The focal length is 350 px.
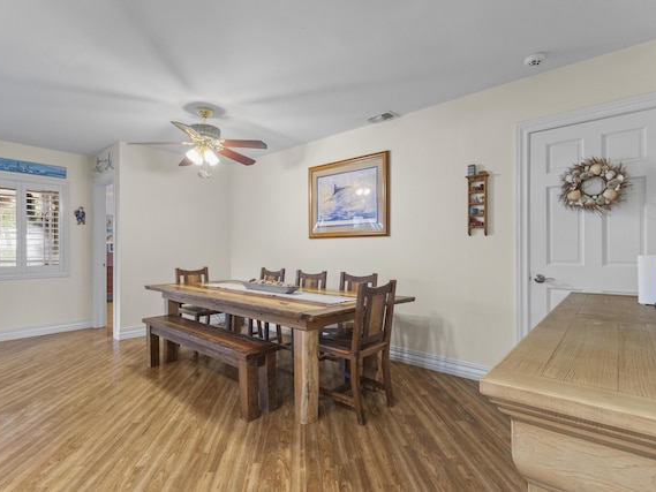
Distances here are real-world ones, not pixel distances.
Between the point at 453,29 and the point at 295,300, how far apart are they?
82.8 inches

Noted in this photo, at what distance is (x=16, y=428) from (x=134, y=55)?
102 inches

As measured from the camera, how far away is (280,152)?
4.77 metres

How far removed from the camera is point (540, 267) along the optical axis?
2774mm

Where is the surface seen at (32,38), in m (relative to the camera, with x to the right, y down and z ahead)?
(-1.88, -1.32, 2.15)

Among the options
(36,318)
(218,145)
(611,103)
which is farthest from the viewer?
(36,318)

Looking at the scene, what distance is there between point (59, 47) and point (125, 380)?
2.60 metres

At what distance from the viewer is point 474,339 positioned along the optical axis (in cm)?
309

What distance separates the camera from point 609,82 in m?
2.50

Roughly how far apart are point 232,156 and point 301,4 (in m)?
1.72

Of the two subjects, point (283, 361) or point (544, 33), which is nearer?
point (544, 33)

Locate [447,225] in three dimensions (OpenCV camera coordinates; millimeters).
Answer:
(1100, -191, 3237)

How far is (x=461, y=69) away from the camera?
268 centimetres

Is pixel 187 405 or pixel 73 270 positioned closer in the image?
pixel 187 405

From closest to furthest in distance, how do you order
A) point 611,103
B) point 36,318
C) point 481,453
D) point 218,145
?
point 481,453 < point 611,103 < point 218,145 < point 36,318

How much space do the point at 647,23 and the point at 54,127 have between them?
5205mm

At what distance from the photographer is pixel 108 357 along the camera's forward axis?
3.58 m

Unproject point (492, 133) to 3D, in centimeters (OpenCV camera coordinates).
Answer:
(140, -96, 300)

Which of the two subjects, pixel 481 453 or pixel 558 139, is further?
pixel 558 139

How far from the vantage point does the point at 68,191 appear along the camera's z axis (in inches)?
187

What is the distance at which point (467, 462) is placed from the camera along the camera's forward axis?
190 cm

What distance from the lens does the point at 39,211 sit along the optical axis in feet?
14.8

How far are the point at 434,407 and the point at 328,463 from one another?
102cm
